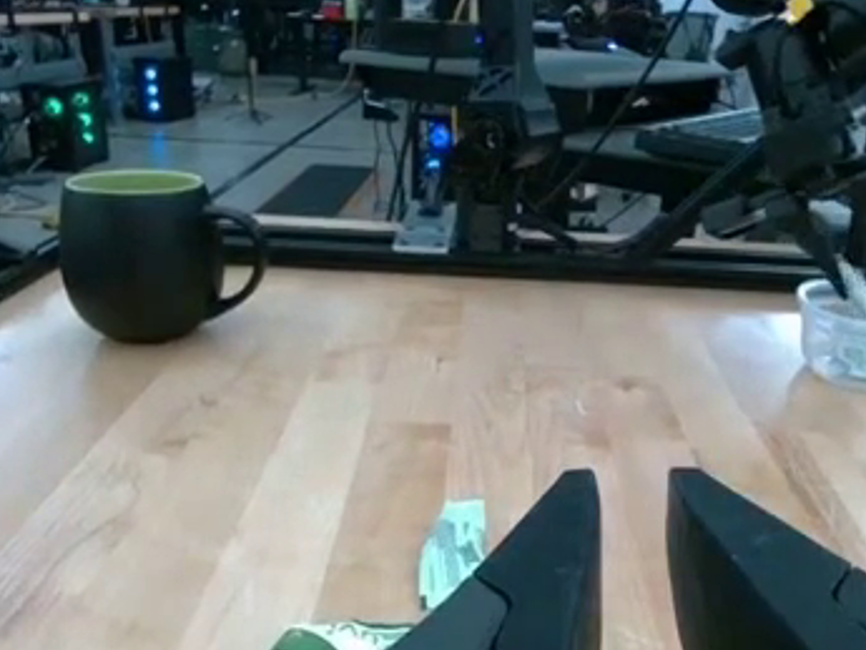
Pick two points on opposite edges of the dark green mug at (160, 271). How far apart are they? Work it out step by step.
True span ≈ 11.7 cm
Endpoints: (160, 171), (160, 340)
Apparent span = 340 - 171 = 169 px
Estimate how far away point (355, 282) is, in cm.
69.7
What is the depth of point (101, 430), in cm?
44.6
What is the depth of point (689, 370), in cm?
58.2
